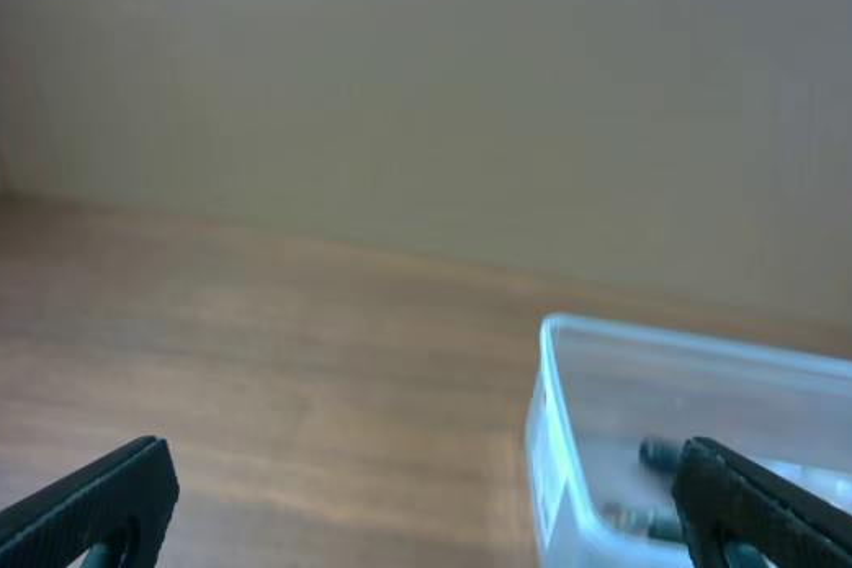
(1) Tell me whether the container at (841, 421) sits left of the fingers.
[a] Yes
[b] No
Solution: [b] No
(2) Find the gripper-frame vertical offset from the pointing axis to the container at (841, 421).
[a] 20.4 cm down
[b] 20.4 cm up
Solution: [a] 20.4 cm down
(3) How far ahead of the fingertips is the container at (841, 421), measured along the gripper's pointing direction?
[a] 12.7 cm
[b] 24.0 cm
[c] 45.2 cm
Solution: [b] 24.0 cm
